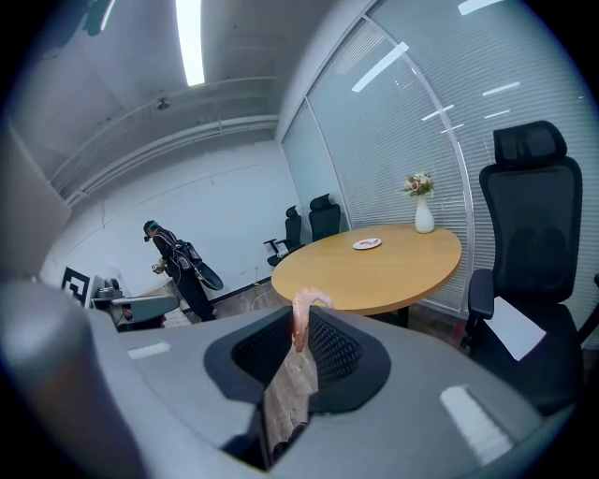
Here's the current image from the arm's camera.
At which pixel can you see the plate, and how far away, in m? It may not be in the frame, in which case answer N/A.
(x=367, y=243), 0.70 meters
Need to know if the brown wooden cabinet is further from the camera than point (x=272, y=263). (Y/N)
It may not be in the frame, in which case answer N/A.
N/A
